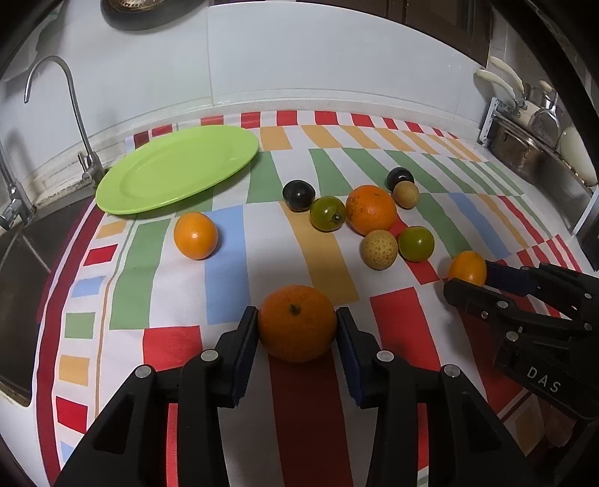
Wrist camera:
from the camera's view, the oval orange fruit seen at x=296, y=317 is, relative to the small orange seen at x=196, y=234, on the right.
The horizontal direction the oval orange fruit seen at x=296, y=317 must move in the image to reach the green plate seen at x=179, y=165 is left.
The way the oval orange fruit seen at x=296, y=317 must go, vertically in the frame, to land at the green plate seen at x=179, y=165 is up.
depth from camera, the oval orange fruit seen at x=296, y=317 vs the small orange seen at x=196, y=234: closer
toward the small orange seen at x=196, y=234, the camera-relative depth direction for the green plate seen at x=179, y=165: closer
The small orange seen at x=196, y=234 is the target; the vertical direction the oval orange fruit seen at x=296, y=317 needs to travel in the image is up.
